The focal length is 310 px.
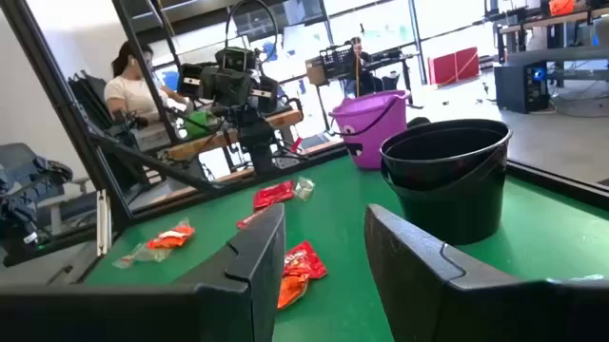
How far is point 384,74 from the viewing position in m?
4.402

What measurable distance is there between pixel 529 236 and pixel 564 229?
3.7 cm

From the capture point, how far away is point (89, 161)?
0.685 metres

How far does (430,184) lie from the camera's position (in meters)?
0.333

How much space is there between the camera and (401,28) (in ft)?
13.763

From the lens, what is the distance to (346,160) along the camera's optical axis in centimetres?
79.7

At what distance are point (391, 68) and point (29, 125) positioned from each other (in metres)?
4.115

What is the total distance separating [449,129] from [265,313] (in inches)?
16.59

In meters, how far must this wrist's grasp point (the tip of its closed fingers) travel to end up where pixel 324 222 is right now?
0.416

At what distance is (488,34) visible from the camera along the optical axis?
13.781ft

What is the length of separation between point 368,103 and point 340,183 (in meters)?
0.199

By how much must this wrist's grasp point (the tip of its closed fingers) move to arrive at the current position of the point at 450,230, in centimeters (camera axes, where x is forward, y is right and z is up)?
(25.0, 16.1, -5.2)

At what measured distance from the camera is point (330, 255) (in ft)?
1.396

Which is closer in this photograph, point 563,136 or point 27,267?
point 27,267

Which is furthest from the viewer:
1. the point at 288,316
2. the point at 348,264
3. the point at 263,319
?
the point at 348,264

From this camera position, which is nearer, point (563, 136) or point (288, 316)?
point (288, 316)

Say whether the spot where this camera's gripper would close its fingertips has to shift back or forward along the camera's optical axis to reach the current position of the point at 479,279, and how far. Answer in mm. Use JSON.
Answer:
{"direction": "back", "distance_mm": 50}

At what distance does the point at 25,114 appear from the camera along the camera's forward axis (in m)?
2.478

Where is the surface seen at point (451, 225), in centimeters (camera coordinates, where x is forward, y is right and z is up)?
(35.5, 17.0, -6.4)

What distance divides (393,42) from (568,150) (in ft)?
8.680

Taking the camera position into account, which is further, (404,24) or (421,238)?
(404,24)

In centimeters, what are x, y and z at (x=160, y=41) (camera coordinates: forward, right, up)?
(350.0, -162.7, 146.1)

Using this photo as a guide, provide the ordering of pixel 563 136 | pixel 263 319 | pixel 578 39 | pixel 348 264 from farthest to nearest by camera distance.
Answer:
pixel 578 39 > pixel 563 136 > pixel 348 264 > pixel 263 319

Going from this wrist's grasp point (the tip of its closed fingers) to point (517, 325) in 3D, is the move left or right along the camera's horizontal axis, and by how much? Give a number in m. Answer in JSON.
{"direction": "right", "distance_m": 0.019}

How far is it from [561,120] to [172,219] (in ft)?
11.468

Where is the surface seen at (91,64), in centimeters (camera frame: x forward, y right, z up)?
(296.3, -204.3, 102.0)

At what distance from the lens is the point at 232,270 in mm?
63
